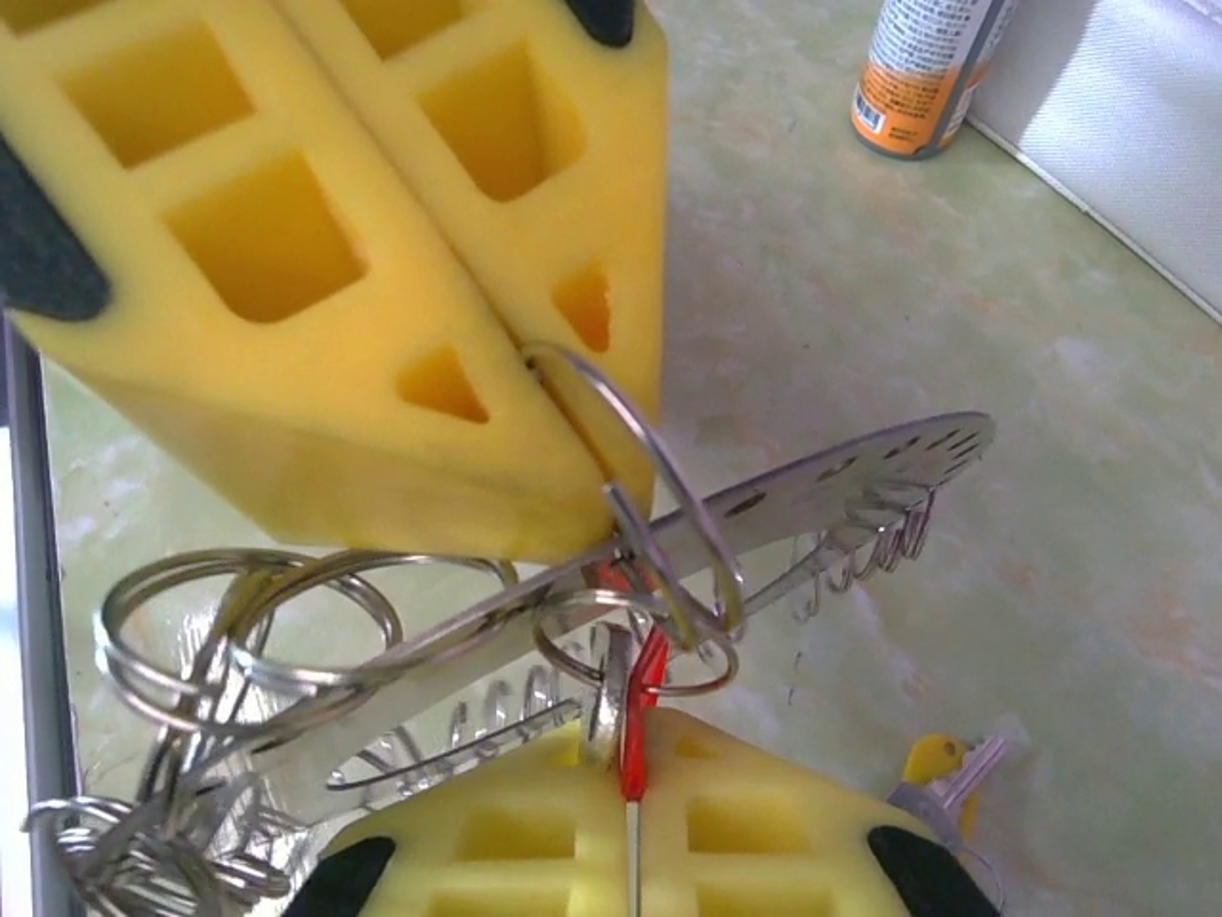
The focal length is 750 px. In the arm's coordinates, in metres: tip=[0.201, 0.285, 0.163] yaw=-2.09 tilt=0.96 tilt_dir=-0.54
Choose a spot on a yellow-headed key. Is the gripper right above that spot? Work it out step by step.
Yellow-headed key: at (940, 767)
Going straight down, the gripper lands at: (621, 830)
Error right in the picture ~ 0.100 m
Error up in the picture ~ 0.016 m
Picture right, in the arm's axes = (cos(yaw), sin(yaw)) = (cos(-2.09), sin(-2.09)) = (-0.496, -0.868)
Picture up, in the arm's axes = (-sin(yaw), cos(yaw)) = (0.868, -0.496)
Move = error right * picture right + error up * picture up = 0.100 * (-0.496, -0.868) + 0.016 * (0.868, -0.496) = (-0.036, -0.095) m
Goal = tip + move = (0.201, 0.285) + (-0.036, -0.095) = (0.165, 0.190) m
Length of the move = sqrt((-0.036)**2 + (-0.095)**2) = 0.102 m
Lined up (within 0.02 m)? 0.102 >= 0.02, so no
